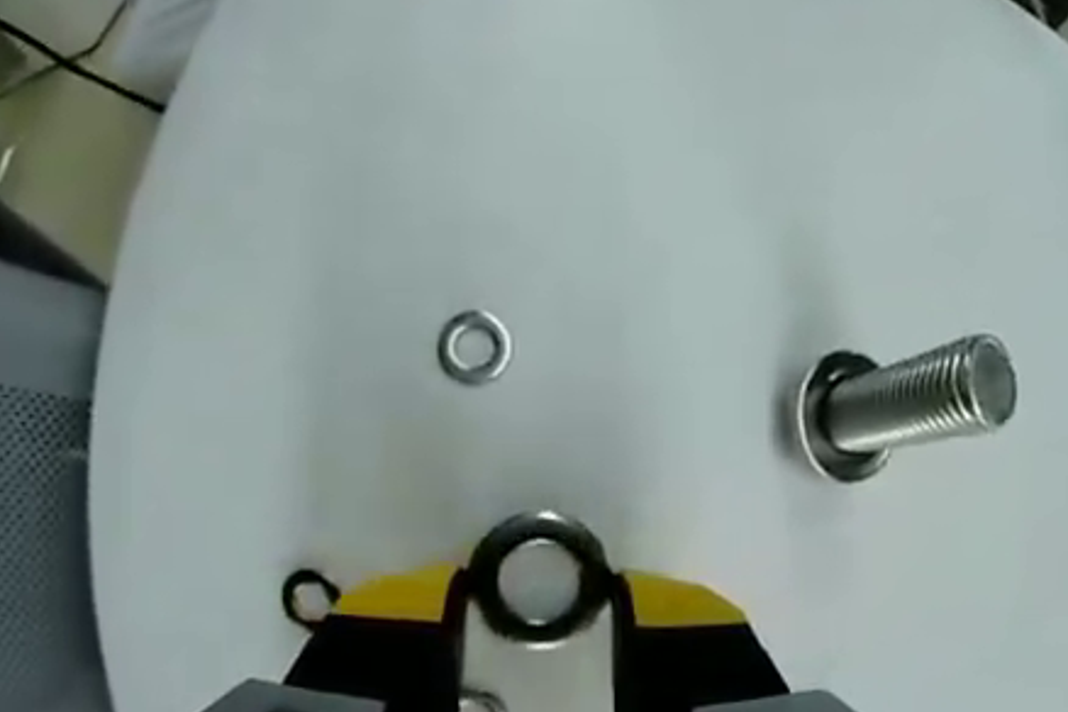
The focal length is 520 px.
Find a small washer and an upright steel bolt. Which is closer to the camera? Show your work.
Small washer: pixel (471, 347), depth ≈ 13.7 cm
Upright steel bolt: pixel (903, 405), depth ≈ 8.5 cm
Depths: 8.5 < 13.7
Closer to the camera: upright steel bolt
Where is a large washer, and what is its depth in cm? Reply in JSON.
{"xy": [542, 581], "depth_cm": 12.2}
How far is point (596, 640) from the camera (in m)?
0.118
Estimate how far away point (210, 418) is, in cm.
13.4
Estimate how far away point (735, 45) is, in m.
0.163
